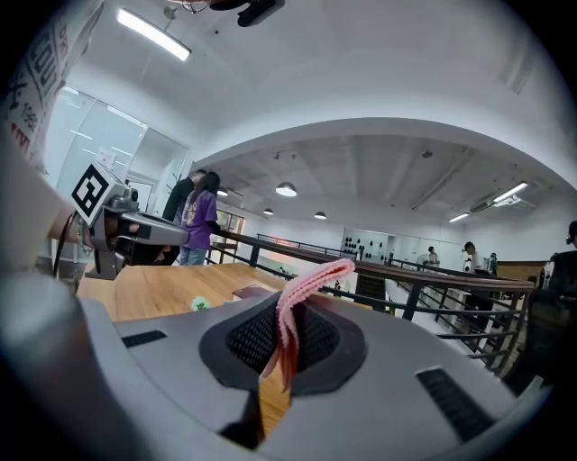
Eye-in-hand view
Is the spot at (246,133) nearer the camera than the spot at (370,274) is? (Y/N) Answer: N
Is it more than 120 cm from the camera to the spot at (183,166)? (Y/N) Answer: Y
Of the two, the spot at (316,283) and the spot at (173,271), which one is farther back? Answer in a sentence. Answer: The farther one is the spot at (173,271).
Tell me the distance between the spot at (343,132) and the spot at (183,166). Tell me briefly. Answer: Just about 268.0 cm.
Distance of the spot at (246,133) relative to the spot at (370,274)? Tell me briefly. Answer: Roughly 203.9 cm.
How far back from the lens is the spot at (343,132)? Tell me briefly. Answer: Approximately 109.8 cm.
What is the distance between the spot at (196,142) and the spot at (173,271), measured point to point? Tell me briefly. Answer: 273.0 cm
